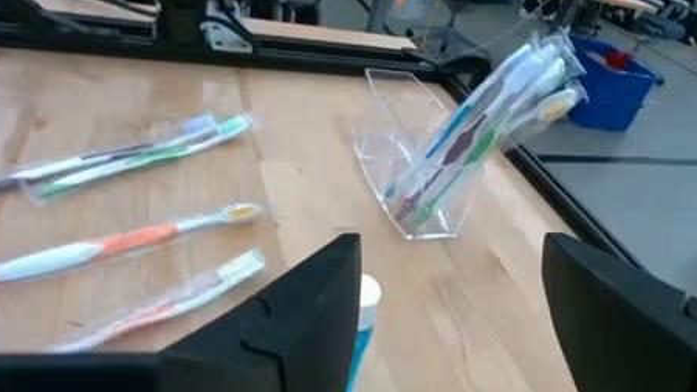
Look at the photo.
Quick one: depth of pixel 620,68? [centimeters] 292.7 cm.
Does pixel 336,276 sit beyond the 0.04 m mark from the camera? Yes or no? Yes.
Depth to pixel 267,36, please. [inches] 27.4 in.
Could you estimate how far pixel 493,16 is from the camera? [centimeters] 369.9 cm.
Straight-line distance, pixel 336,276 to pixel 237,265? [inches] 11.7 in.
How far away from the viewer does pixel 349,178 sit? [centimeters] 49.5 cm.
